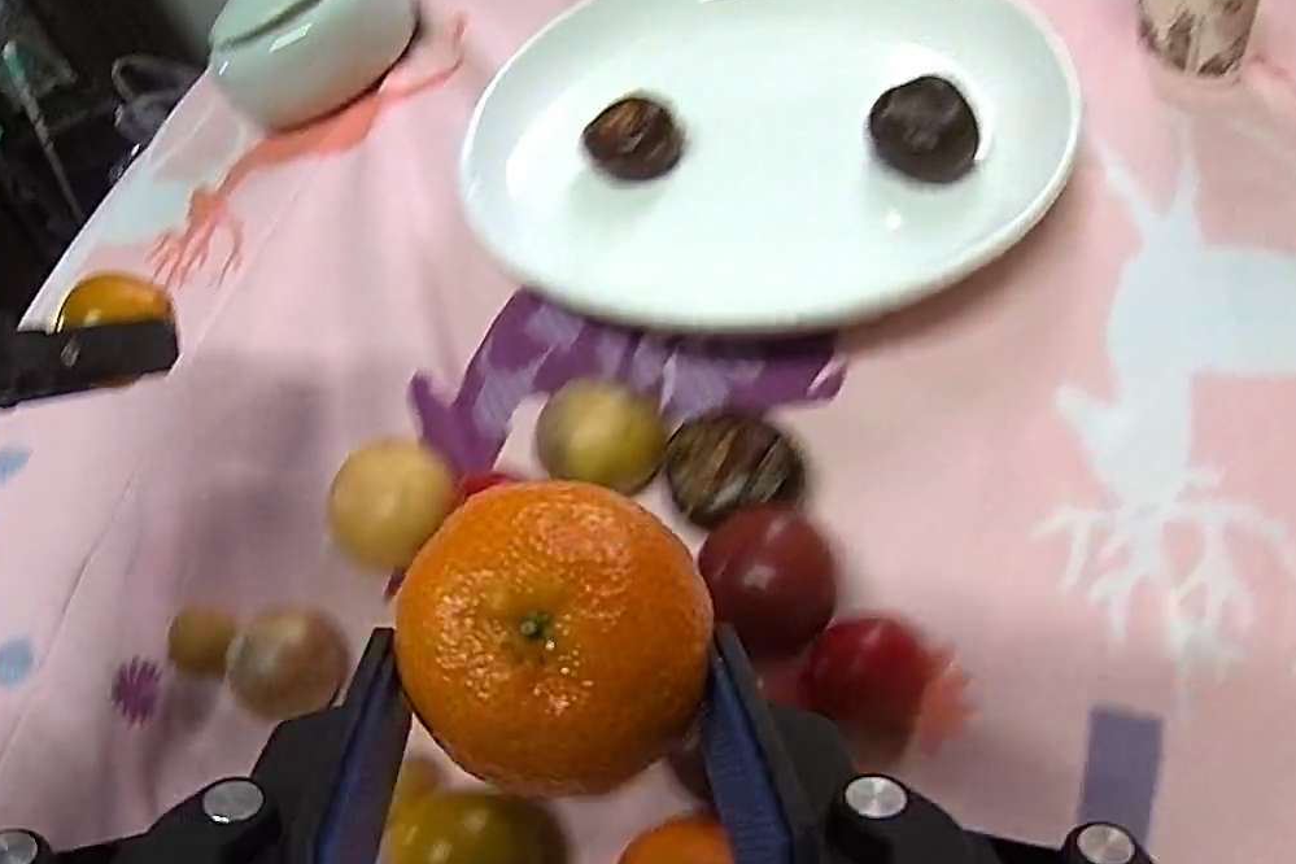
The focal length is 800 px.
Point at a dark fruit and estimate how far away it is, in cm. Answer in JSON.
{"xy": [766, 568], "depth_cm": 19.2}
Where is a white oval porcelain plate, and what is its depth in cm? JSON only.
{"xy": [773, 47], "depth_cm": 33.3}
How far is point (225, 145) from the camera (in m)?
0.492
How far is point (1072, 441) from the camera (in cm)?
20.5
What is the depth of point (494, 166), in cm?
32.6
